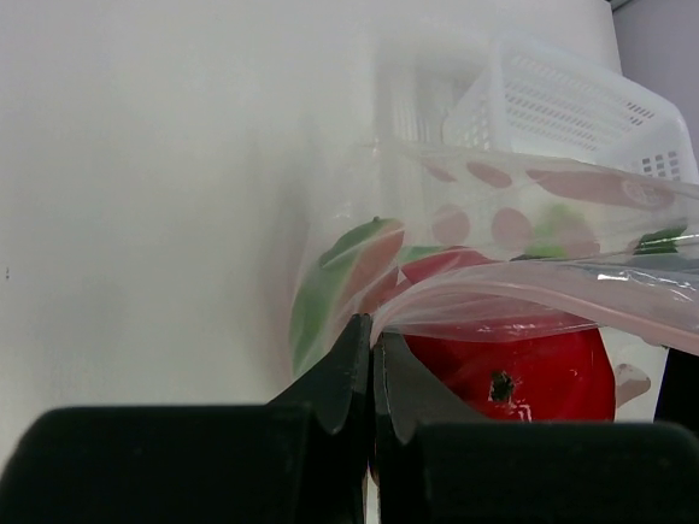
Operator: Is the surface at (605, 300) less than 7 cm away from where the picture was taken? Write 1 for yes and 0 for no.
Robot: 0
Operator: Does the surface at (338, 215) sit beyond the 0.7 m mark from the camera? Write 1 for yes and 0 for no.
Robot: 0
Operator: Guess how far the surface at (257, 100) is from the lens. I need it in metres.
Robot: 0.361 m
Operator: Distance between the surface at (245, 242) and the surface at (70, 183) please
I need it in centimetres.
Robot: 11.1 cm
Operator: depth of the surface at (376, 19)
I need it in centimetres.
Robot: 44.4 cm
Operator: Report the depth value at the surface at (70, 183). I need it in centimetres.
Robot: 28.6 cm
